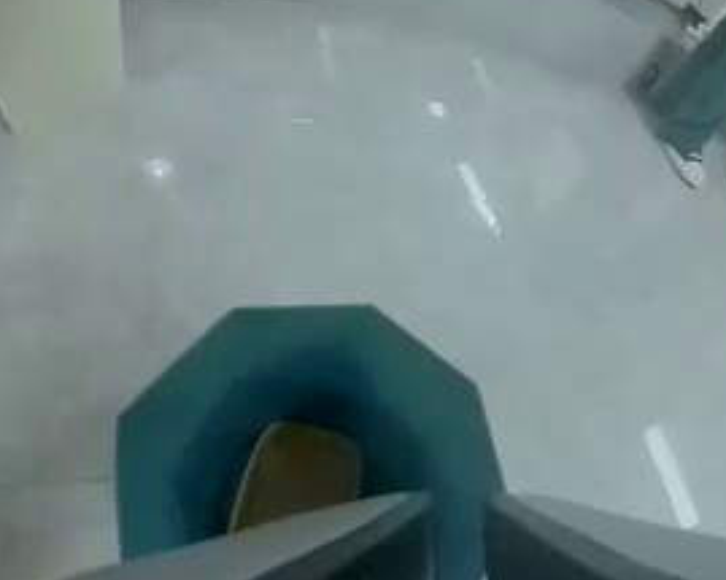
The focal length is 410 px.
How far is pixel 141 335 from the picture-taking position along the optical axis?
532 millimetres

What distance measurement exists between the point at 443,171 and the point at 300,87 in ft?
1.186

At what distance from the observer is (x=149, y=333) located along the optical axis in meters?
0.536

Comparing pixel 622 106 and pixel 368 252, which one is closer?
pixel 368 252

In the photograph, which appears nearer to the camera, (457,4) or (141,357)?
(141,357)

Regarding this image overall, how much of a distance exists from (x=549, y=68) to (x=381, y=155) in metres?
0.962

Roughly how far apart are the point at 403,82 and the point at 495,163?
1.036ft

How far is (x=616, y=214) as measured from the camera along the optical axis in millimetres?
918

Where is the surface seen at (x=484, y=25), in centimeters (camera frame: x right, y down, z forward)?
(36.2, -88.4, 115.8)

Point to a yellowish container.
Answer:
(300, 473)

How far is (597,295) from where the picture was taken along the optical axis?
2.465 feet

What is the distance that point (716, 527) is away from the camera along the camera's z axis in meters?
0.532

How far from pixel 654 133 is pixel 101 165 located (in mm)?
1773

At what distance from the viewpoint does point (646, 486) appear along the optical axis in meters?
0.554

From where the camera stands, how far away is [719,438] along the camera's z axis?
0.635m

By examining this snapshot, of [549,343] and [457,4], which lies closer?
[549,343]

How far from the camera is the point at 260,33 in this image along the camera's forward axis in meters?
0.914

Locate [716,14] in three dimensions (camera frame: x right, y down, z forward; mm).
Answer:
(2715, -2307, 2087)
